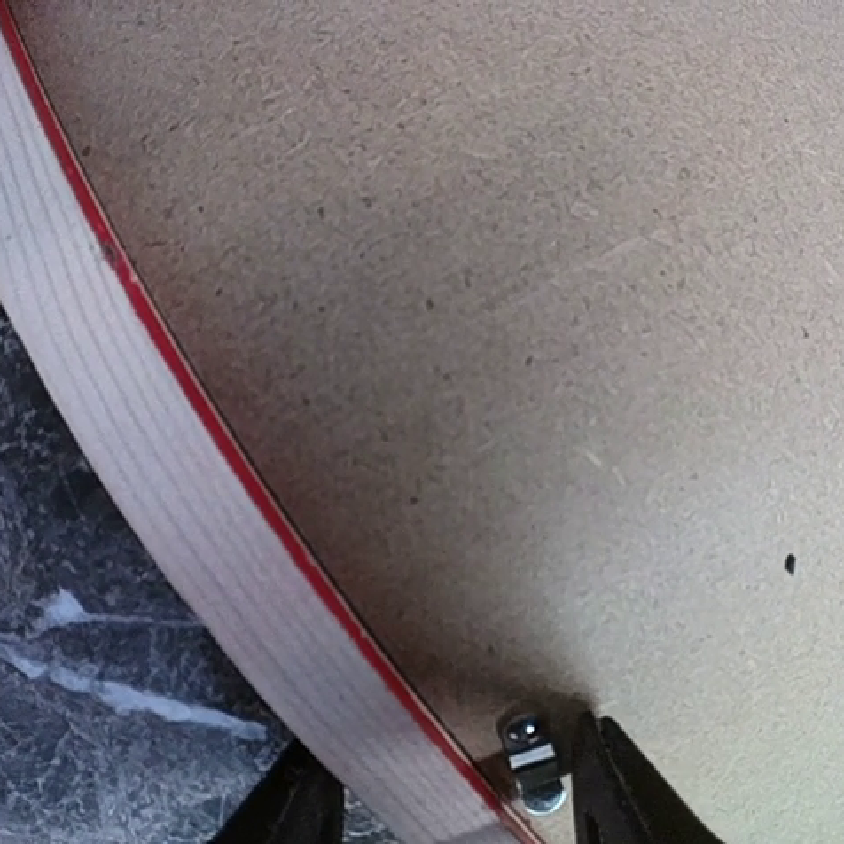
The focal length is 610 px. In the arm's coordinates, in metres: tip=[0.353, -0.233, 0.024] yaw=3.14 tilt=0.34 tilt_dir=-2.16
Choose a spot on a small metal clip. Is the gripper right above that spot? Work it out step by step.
Small metal clip: pixel (527, 766)
Spot straight below the gripper: (458, 749)
Offset right in the picture: about 0.011 m
Offset up in the picture: about -0.005 m
Picture right, in the arm's axes = (cos(yaw), sin(yaw)) = (cos(3.14), sin(3.14)) = (-1.000, 0.002)
Picture up, in the arm's axes = (-sin(yaw), cos(yaw)) = (-0.002, -1.000)
Move = offset right * picture right + offset up * picture up = 0.011 * (-1.000, 0.002) + (-0.005) * (-0.002, -1.000) = (-0.011, 0.005) m
Goal = tip + move = (0.353, -0.233) + (-0.011, 0.005) = (0.342, -0.228) m
Length of the move = sqrt((-0.011)^2 + 0.005^2) = 0.012 m
Lined up (within 0.02 m)? 0.012 < 0.02, so yes
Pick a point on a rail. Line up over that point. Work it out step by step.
Rail: pixel (123, 444)
Spot straight below the gripper: (458, 749)
Offset right in the picture: about -0.043 m
Offset up in the picture: about 0.056 m
Picture right, in the arm's axes = (cos(yaw), sin(yaw)) = (cos(3.14), sin(3.14)) = (-1.000, 0.002)
Picture up, in the arm's axes = (-sin(yaw), cos(yaw)) = (-0.002, -1.000)
Move = offset right * picture right + offset up * picture up = -0.043 * (-1.000, 0.002) + 0.056 * (-0.002, -1.000) = (0.043, -0.056) m
Goal = tip + move = (0.353, -0.233) + (0.043, -0.056) = (0.396, -0.289) m
Length of the move = sqrt(0.043^2 + (-0.056)^2) = 0.071 m
Lined up before moving (within 0.02 m)? 0.071 >= 0.02, so no
